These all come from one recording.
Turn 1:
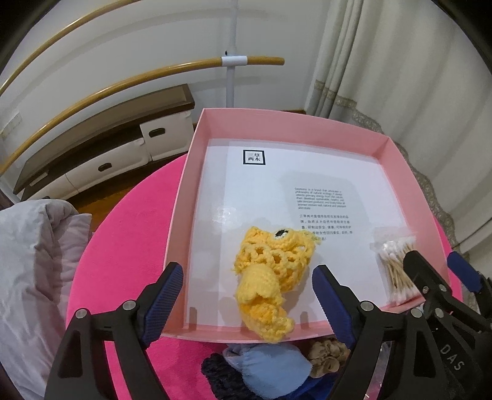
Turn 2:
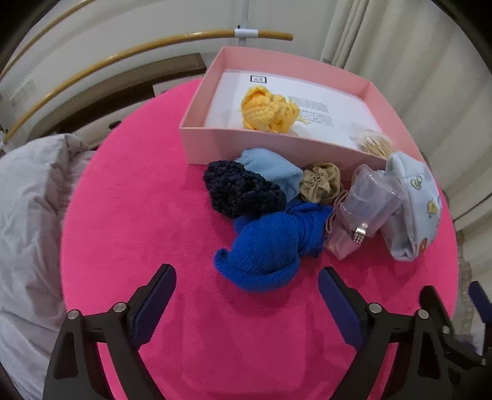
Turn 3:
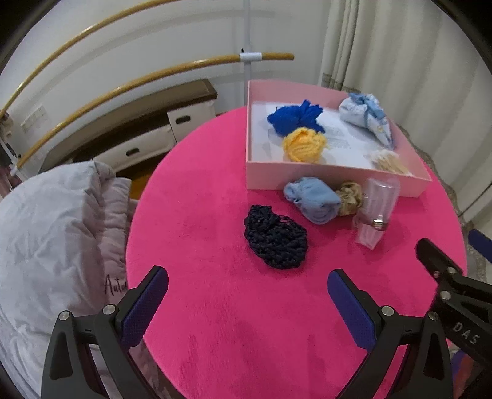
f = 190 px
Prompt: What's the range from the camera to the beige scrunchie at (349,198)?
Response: about 10.0 in

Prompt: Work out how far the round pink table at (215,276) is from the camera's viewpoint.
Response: about 9.3 in

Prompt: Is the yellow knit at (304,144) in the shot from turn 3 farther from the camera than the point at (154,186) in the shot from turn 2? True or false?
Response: true

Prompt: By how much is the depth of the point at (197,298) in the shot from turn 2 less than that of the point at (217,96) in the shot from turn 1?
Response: 45.5 in

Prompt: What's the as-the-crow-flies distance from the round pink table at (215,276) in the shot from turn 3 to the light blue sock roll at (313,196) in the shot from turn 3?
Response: about 6.4 in

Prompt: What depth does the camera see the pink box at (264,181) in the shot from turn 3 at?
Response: about 11.1 in

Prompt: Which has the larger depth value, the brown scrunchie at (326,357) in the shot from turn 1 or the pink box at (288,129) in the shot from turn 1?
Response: the pink box

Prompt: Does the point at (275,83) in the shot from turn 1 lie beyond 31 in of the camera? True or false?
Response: true

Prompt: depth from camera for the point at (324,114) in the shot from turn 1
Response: about 51.3 in

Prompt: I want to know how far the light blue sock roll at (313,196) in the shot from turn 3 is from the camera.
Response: about 9.6 in

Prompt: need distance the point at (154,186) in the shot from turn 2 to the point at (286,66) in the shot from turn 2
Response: about 13.4 in

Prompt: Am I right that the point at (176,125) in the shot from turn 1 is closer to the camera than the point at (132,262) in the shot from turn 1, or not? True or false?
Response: false

